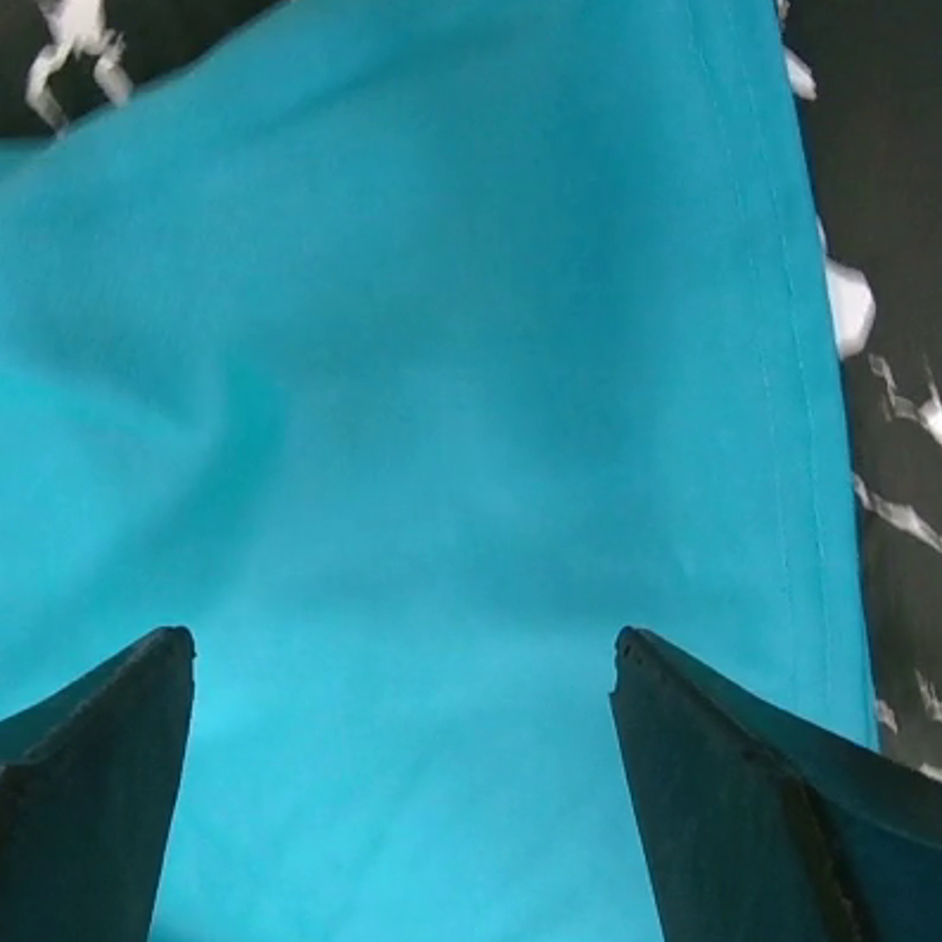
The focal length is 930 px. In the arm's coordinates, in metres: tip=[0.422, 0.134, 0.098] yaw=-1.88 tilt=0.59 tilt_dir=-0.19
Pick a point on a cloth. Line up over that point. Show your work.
Cloth: pixel (390, 359)
Spot straight below the gripper: (426, 520)
Offset right in the picture ~ -0.008 m
Offset up in the picture ~ 0.038 m
Picture right, in the arm's axes = (cos(yaw), sin(yaw)) = (cos(-1.88), sin(-1.88)) = (-0.304, -0.953)
Picture up, in the arm's axes = (-sin(yaw), cos(yaw)) = (0.953, -0.304)
Move = offset right * picture right + offset up * picture up = -0.008 * (-0.304, -0.953) + 0.038 * (0.953, -0.304) = (0.039, -0.004) m
Target = tip + move = (0.422, 0.134) + (0.039, -0.004) = (0.461, 0.130) m
Length of the move = sqrt(0.039**2 + (-0.004)**2) = 0.039 m
Already lined up (within 0.02 m)? 0.039 >= 0.02, so no
